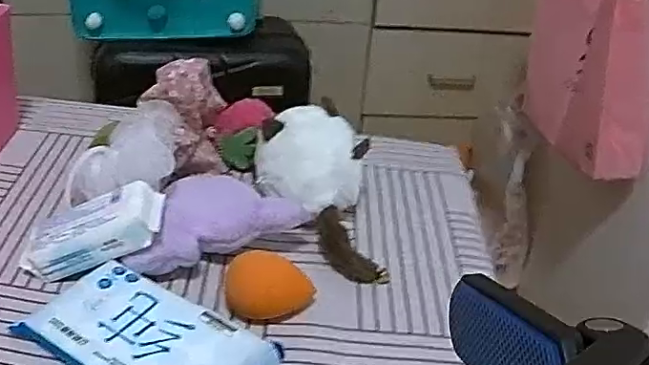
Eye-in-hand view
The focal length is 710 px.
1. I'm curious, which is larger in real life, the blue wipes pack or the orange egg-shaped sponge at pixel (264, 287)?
the blue wipes pack
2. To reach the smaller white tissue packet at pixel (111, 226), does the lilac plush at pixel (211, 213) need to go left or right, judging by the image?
left
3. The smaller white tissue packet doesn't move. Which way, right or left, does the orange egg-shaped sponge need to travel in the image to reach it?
left
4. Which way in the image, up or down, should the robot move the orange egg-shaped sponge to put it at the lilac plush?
up
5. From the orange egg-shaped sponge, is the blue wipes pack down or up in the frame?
down
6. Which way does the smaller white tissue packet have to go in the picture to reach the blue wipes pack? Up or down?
down
